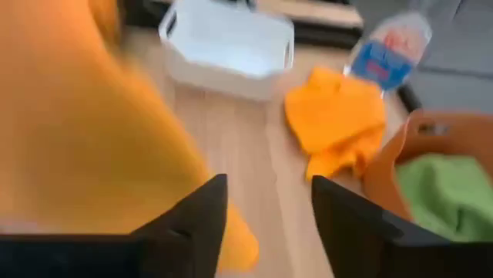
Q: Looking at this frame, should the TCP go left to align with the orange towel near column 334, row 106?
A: no
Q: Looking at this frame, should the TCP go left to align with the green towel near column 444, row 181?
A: no
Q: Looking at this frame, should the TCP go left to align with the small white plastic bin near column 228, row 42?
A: yes
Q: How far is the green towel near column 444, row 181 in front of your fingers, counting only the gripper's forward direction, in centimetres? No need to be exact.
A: Something like 17 centimetres.
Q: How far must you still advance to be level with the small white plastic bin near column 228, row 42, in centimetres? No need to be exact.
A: Around 39 centimetres to go.
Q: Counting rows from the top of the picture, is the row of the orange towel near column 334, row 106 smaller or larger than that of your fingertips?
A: The row number is smaller for the orange towel near column 334, row 106.
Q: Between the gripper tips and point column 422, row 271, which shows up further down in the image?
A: Point column 422, row 271 is further down in the image.
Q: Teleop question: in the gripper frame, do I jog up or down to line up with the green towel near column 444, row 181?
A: For pointing at the green towel near column 444, row 181, the required vertical shift in the end effector's frame is down.
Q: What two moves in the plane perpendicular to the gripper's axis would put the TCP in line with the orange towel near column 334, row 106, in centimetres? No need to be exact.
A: To center the orange towel near column 334, row 106 on the tool axis, the gripper moves 12 centimetres to the right and 3 centimetres down.
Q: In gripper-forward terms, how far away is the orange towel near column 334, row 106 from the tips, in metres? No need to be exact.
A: 0.26 metres from the fingertips.
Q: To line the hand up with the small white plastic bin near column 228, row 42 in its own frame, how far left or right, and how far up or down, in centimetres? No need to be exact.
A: Move the gripper 5 centimetres to the left and 6 centimetres up.
